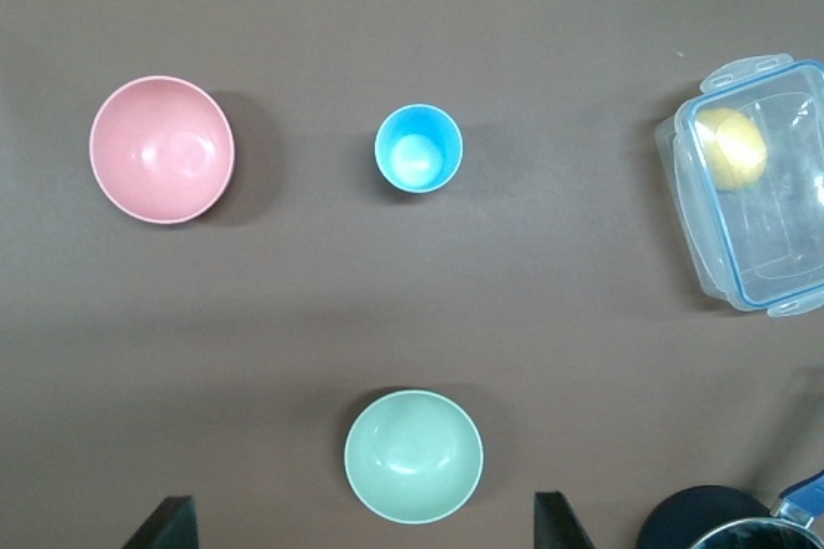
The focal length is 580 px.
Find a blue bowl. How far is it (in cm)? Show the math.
Pixel: (420, 144)
Opposite edges: (418, 104), (418, 192)
Size in pixels = 192 - 104 = 88 px
Actual size ~ 8.4 cm
Depth = focal length * actual size / size in pixels = 580 * 8.4 / 88 = 55.4 cm
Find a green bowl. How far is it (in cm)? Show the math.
Pixel: (412, 444)
Opposite edges: (344, 457), (482, 457)
Size in pixels = 482 - 344 = 138 px
Actual size ~ 13.8 cm
Depth = focal length * actual size / size in pixels = 580 * 13.8 / 138 = 58.0 cm
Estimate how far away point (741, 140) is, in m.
0.517
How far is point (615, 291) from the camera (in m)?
0.590
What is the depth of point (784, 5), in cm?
55.8
